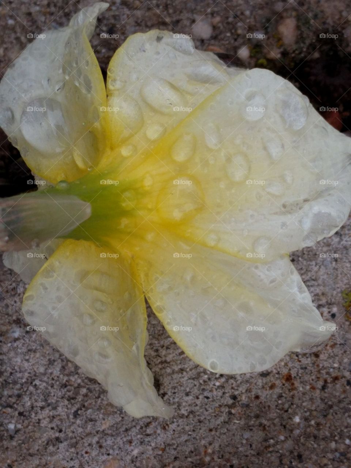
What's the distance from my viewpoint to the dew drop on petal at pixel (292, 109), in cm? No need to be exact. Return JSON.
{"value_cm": 12}

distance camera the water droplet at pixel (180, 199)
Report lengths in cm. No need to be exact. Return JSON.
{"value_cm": 12}

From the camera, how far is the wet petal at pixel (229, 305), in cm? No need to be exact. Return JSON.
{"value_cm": 13}

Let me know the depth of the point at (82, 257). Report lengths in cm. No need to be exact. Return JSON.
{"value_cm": 13}

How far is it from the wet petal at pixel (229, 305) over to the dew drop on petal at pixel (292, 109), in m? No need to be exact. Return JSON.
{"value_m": 0.03}

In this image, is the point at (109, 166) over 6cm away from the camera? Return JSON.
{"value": true}

